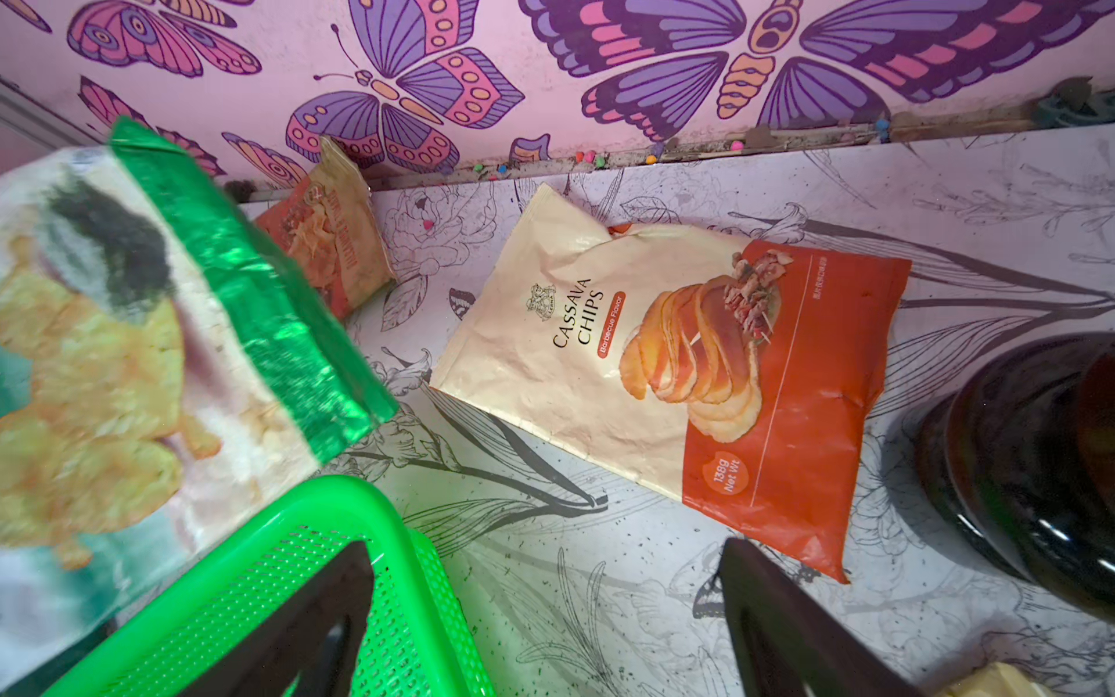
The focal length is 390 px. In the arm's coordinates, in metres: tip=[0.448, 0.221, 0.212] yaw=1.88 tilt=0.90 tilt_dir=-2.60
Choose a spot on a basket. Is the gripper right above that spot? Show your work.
Basket: pixel (187, 635)
Where the gripper would land: (629, 538)
Offset right in the picture: about -0.290 m
Offset up in the picture: about -0.061 m
Picture right, in the arm's axes = (cos(yaw), sin(yaw)) = (cos(1.88), sin(1.88)) = (-0.304, 0.953)
Picture up, in the arm's axes = (-sin(yaw), cos(yaw)) = (-0.953, -0.304)
Move = offset right * picture right + offset up * picture up = -0.290 * (-0.304, 0.953) + (-0.061) * (-0.953, -0.304) = (0.146, -0.258) m
Target = tip + move = (0.448, 0.221) + (0.146, -0.258) = (0.594, -0.037) m
Distance to move = sqrt(0.146^2 + (-0.258)^2) = 0.296 m
Lined up (within 0.02 m)? 0.296 >= 0.02, so no
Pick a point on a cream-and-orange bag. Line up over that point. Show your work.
Cream-and-orange bag: pixel (687, 352)
Where the gripper would land: (629, 538)
Offset right in the picture: about 0.051 m
Offset up in the picture: about 0.114 m
Picture right, in the arm's axes = (cos(yaw), sin(yaw)) = (cos(1.88), sin(1.88)) = (-0.304, 0.953)
Picture up, in the arm's axes = (-sin(yaw), cos(yaw)) = (-0.953, -0.304)
Move = offset right * picture right + offset up * picture up = 0.051 * (-0.304, 0.953) + 0.114 * (-0.953, -0.304) = (-0.124, 0.014) m
Target = tip + move = (0.448, 0.221) + (-0.124, 0.014) = (0.324, 0.235) m
Distance to move = sqrt((-0.124)^2 + 0.014^2) = 0.125 m
Lined up before moving (within 0.02 m)? 0.125 >= 0.02, so no
